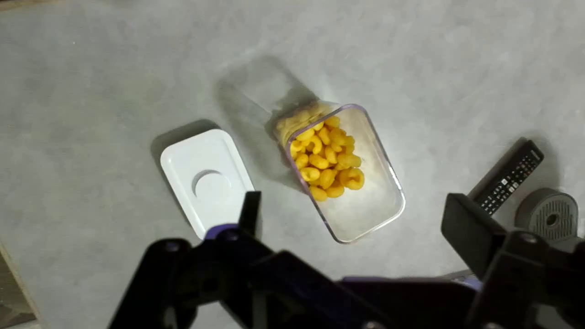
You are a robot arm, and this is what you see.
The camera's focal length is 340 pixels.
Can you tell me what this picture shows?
A black robotic gripper is above a grey surface with a clear container of yellow-orange curved pieces, a white lid, a black remote control and a grey rounded object.
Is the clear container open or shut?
The clear container is open.
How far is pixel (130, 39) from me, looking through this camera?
Looks like 444 mm.
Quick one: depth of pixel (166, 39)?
It's roughly 452 mm from the lens.
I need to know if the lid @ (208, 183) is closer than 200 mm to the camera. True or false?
False.
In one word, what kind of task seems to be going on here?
Manipulation
